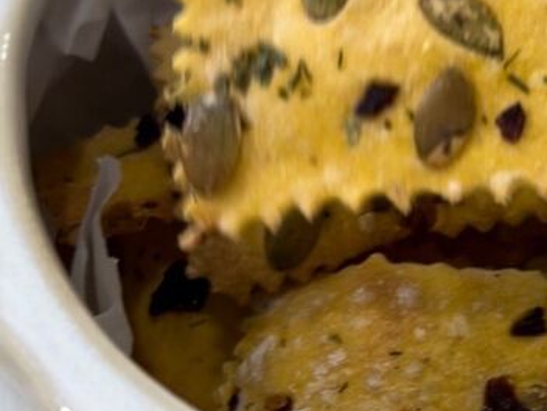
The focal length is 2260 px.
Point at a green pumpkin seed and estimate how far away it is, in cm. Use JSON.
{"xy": [210, 142], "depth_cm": 23.8}
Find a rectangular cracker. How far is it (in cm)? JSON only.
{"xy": [505, 67], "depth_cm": 23.6}
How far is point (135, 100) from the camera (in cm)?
27.2
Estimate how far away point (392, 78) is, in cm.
23.7
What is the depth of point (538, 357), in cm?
24.4
